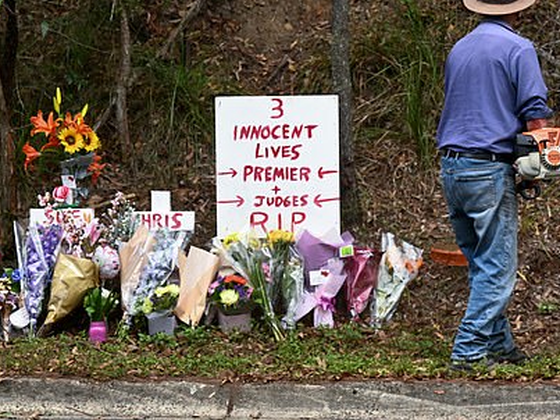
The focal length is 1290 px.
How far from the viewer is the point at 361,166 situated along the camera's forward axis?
31.9 feet

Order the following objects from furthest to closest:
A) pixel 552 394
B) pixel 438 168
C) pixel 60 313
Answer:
pixel 438 168
pixel 60 313
pixel 552 394

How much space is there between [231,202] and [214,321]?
2.77ft

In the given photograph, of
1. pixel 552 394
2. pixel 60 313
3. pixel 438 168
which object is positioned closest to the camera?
pixel 552 394

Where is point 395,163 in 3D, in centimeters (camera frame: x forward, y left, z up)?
(970, -86, 35)

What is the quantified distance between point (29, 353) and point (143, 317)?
845 mm

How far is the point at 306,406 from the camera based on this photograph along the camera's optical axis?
6.47 meters

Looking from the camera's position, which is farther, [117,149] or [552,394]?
[117,149]

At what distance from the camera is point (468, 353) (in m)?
6.83

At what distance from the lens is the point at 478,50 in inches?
267

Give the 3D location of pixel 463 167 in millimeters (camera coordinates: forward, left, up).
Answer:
(6820, -964, 223)

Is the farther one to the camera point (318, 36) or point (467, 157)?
point (318, 36)

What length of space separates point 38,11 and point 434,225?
406 cm

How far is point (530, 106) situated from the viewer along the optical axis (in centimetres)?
669

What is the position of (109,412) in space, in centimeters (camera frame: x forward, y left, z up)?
(656, 87, -103)

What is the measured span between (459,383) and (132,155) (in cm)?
427

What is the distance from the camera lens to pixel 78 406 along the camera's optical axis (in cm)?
658

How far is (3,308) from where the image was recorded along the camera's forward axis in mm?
7972

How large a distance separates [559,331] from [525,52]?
2.00 meters

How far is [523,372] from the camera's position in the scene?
262 inches

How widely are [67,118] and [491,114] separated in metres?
3.01

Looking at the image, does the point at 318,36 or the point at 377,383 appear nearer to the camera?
the point at 377,383

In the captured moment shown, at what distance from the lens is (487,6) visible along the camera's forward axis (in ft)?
22.8
